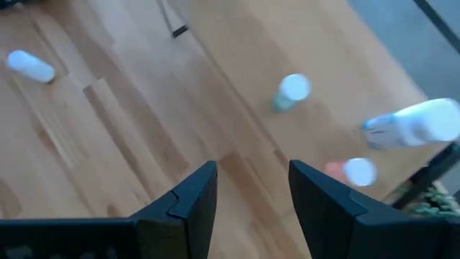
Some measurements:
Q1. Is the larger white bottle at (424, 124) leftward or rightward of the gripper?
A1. Right

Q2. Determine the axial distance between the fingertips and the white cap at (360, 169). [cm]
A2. 9.5cm

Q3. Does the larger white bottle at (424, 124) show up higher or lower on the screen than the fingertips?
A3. Higher

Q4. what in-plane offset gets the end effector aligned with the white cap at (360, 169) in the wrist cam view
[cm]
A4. Right 10.7cm / down 5.5cm

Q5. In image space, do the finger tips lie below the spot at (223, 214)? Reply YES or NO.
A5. NO

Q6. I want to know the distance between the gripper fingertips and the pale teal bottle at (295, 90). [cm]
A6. 13.6cm

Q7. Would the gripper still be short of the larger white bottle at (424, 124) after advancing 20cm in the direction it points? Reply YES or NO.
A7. NO

